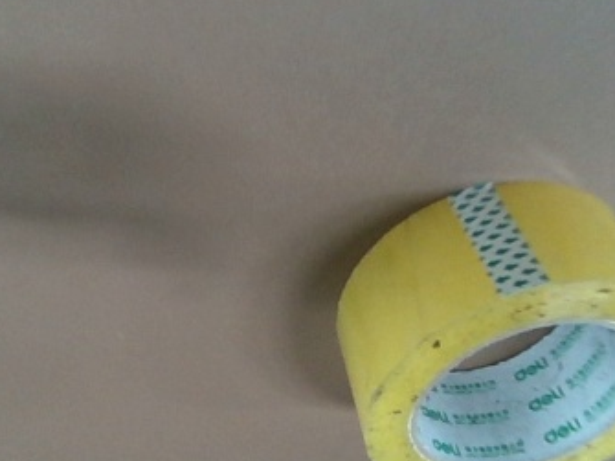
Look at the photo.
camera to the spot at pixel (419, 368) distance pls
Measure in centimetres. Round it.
21 centimetres

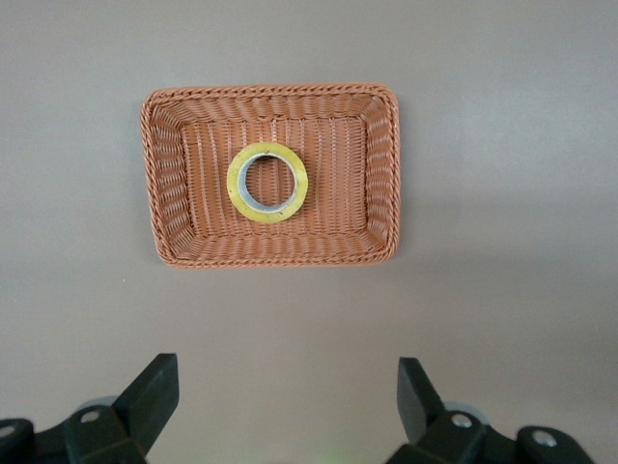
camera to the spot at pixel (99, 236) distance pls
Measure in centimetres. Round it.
59 centimetres

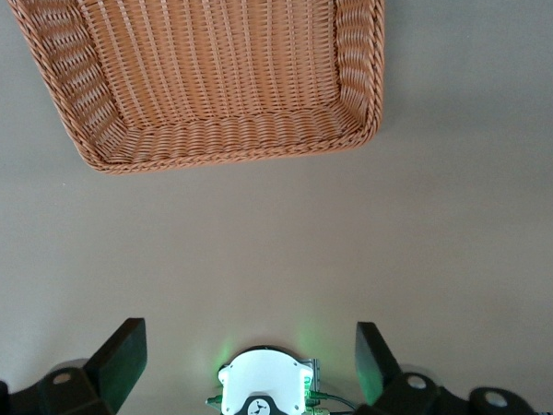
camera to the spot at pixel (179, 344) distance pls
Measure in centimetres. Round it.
68 centimetres

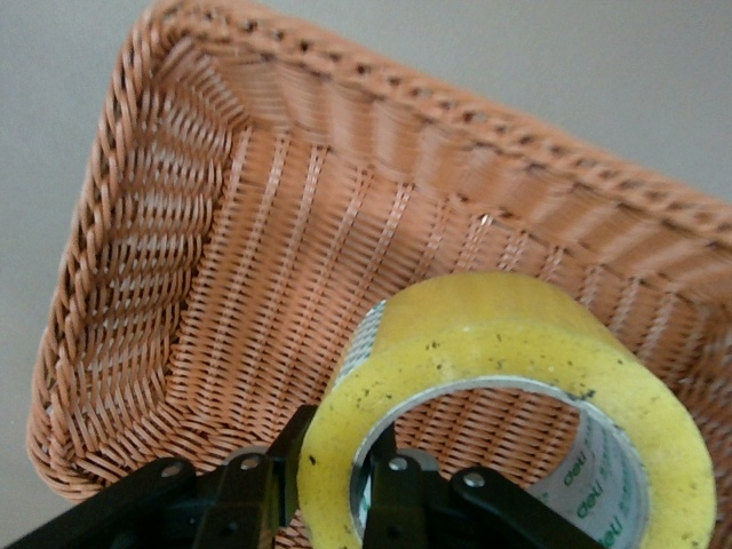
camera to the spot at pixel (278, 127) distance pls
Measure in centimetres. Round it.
23 centimetres

